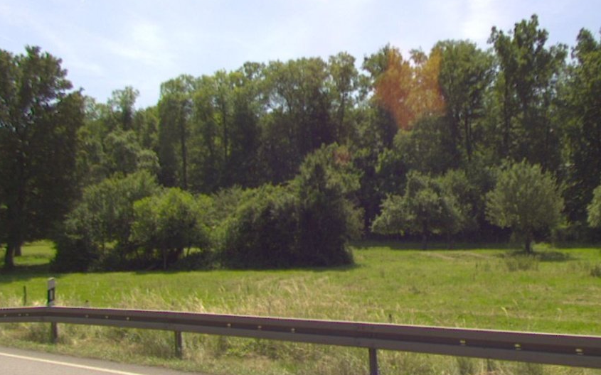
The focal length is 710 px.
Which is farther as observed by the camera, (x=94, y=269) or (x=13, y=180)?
(x=13, y=180)

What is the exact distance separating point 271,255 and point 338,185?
6969 mm

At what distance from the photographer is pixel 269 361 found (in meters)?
11.7

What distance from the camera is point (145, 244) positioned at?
184ft

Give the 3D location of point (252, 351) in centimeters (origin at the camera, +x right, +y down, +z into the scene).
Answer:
(-83, 281, 1235)

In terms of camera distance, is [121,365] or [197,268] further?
[197,268]

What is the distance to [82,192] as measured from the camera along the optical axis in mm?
61754

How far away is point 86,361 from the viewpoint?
1126 cm

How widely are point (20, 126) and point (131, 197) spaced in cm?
1016

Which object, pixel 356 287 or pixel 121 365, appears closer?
pixel 121 365

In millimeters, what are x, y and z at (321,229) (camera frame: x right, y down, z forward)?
(1633, 2989, 51430)

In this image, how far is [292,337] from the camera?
9.25 m

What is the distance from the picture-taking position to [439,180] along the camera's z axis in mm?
77840

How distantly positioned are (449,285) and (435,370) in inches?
1010

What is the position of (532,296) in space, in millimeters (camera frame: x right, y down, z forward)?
(10005, 4564, 29619)

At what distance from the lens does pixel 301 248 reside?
54.8 m

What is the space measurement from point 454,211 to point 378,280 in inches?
1253

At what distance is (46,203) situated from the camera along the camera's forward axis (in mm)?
61189

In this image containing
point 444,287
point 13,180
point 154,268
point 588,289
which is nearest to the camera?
point 588,289

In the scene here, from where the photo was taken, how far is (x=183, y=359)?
11068 millimetres

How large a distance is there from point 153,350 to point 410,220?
55.7 m

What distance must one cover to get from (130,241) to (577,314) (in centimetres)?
3617

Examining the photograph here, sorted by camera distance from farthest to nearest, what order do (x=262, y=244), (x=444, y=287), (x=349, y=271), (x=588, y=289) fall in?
(x=262, y=244)
(x=349, y=271)
(x=444, y=287)
(x=588, y=289)
